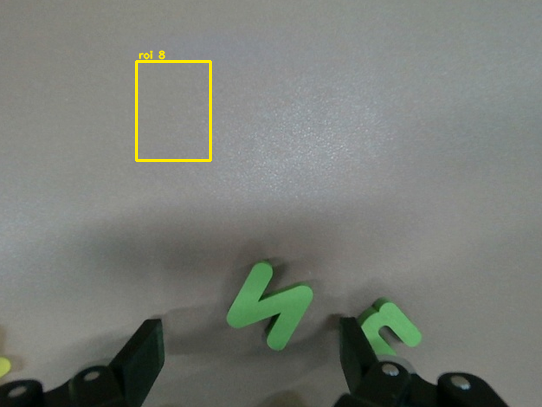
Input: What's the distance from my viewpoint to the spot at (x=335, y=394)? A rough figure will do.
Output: 15 centimetres
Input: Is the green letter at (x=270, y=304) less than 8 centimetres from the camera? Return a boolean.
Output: false
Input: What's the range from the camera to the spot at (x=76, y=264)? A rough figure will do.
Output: 14 centimetres
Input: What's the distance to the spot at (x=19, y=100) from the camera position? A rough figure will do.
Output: 14 centimetres
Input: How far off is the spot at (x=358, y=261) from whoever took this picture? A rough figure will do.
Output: 15 centimetres
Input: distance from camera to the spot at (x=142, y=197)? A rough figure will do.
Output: 14 centimetres
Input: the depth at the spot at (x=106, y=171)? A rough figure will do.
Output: 14 centimetres
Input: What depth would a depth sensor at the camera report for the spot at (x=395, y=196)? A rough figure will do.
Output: 14 centimetres
